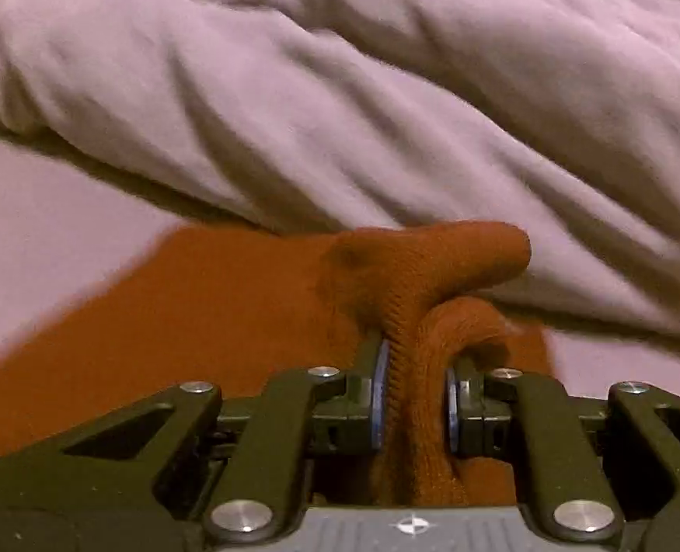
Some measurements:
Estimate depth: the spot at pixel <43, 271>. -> I'd estimate 13.1 in.
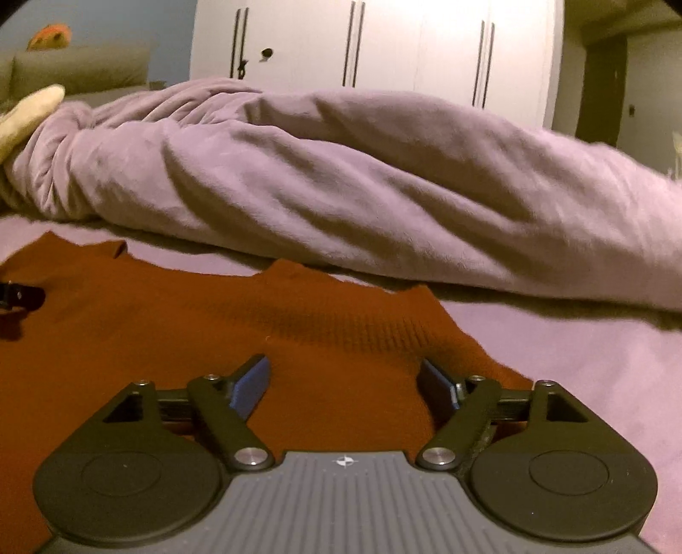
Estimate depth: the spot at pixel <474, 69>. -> I'd estimate 56.1 in.
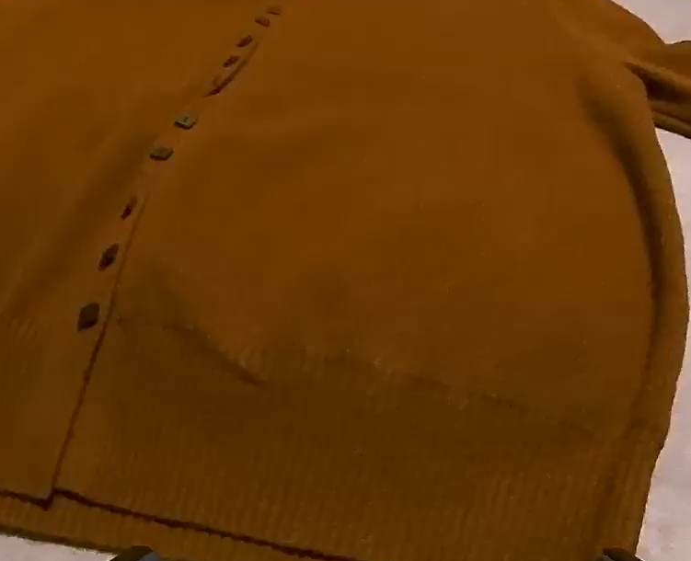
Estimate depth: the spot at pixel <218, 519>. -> I'd estimate 8.0 in.
